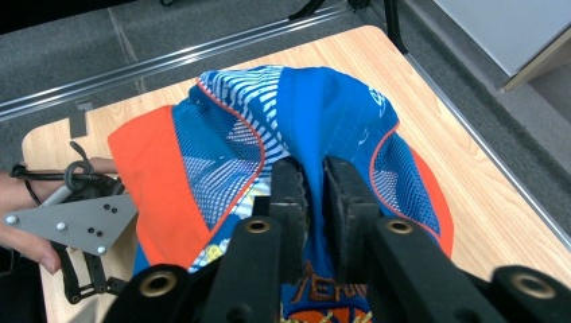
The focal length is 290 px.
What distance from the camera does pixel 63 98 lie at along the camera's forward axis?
1.140 m

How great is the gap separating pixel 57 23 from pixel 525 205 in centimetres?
175.7

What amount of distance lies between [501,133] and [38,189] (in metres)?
1.513

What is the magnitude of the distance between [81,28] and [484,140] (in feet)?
5.952

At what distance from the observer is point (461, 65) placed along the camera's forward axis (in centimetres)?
137.9

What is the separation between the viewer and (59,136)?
0.402m

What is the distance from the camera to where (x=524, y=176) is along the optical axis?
45.52 inches

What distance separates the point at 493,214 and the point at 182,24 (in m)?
1.421

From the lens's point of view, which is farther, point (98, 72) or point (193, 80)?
point (98, 72)

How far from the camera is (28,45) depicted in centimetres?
123.6

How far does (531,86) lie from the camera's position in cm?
135.3

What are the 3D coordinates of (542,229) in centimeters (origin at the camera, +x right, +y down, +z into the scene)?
(34.9, 9.3, 39.4)

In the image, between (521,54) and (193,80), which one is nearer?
(193,80)

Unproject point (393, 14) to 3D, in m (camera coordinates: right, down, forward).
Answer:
(0.461, -0.623, 1.231)

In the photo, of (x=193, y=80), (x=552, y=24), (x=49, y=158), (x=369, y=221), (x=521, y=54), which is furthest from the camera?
(x=521, y=54)

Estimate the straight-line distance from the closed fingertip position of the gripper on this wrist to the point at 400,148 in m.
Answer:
0.064

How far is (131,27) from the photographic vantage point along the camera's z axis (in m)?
1.326

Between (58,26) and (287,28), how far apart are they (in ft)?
3.364

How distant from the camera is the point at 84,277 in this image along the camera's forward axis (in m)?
0.324

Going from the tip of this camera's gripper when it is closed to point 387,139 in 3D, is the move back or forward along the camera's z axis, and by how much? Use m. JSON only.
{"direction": "forward", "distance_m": 0.035}

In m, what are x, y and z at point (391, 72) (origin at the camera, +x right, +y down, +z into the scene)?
(0.182, -0.153, 0.499)

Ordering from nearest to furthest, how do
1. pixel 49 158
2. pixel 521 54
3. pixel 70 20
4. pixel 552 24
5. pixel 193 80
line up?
pixel 49 158 < pixel 193 80 < pixel 552 24 < pixel 521 54 < pixel 70 20

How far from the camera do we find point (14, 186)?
0.264 m

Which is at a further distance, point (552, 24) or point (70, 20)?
point (70, 20)

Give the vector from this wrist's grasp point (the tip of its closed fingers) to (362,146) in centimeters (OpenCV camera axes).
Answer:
(2.8, -1.4, 2.5)

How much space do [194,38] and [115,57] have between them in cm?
34.7

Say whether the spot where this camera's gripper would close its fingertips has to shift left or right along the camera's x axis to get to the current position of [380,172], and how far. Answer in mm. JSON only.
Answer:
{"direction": "right", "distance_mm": 38}
